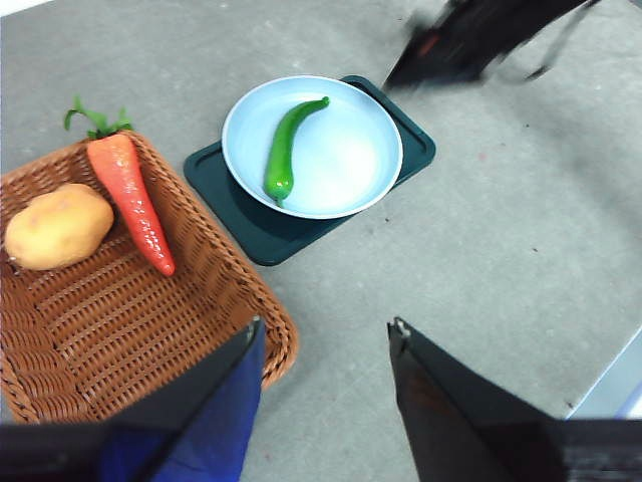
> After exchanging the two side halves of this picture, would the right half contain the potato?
Yes.
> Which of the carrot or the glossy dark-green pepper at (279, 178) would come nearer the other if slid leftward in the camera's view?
The glossy dark-green pepper.
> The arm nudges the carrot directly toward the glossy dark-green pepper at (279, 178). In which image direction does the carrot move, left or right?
Right.
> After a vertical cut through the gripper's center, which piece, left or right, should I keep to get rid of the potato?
Right.
